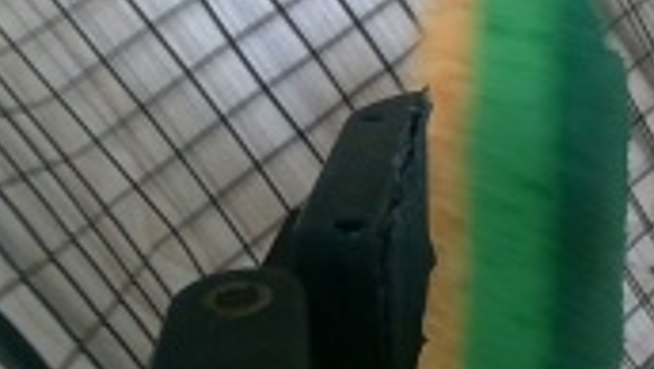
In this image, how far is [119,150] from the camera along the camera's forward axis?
19.9 cm

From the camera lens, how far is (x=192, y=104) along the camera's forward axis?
0.199m

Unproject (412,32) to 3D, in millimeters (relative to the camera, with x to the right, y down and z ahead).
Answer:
(21, -37, 202)

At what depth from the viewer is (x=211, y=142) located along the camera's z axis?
20.0cm

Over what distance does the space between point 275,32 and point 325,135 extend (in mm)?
27

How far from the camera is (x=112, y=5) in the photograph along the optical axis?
197mm

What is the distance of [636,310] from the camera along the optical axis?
0.211 metres

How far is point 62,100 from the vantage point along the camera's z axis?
197 millimetres

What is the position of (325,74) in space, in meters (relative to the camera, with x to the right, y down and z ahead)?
(0.000, -0.027, 0.201)

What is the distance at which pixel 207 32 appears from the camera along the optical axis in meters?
0.199

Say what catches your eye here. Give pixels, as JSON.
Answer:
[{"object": "sponge", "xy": [526, 222]}]

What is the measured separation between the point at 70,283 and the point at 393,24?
0.094 meters

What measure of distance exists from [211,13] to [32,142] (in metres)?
0.048

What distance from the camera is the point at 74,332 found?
0.203 m
